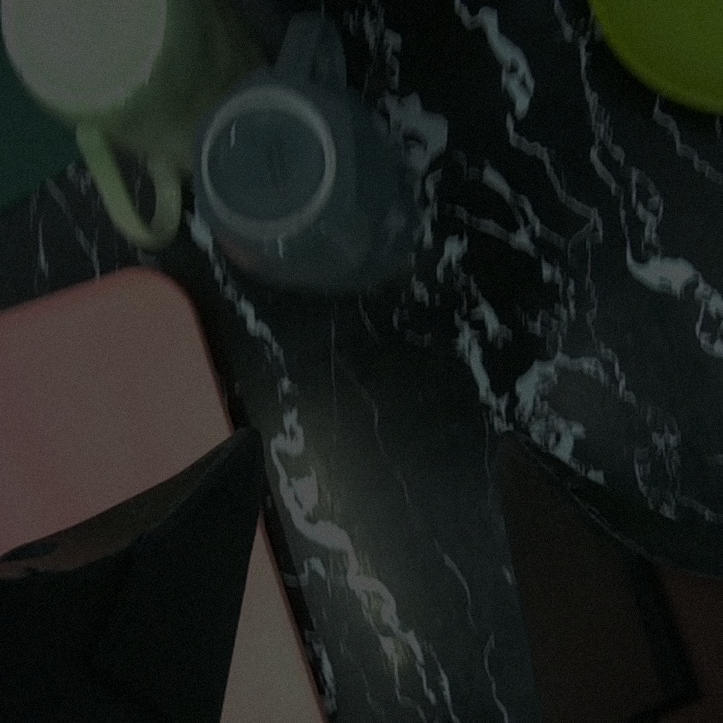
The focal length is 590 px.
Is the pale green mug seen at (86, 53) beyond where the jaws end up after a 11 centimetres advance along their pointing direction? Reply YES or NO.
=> YES
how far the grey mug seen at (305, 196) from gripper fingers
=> approx. 9.1 centimetres
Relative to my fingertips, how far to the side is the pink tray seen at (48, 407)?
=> left 19.6 centimetres
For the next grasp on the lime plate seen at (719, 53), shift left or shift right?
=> right
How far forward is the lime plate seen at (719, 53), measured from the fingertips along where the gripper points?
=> approx. 19.2 centimetres
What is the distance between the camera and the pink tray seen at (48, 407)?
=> approx. 34.4 centimetres
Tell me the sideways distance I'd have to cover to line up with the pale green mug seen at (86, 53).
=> left 11.3 centimetres
